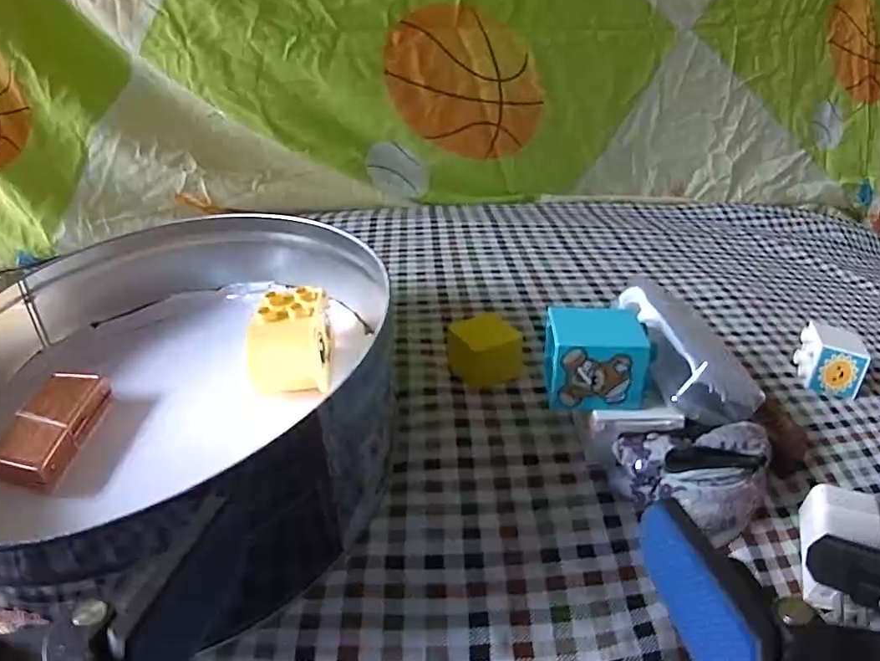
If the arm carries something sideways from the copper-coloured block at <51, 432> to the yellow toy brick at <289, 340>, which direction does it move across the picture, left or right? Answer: Right.
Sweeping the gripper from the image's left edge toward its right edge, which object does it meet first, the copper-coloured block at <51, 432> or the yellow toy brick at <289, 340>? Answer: The copper-coloured block.
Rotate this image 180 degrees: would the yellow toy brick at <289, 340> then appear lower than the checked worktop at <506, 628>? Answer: Yes.
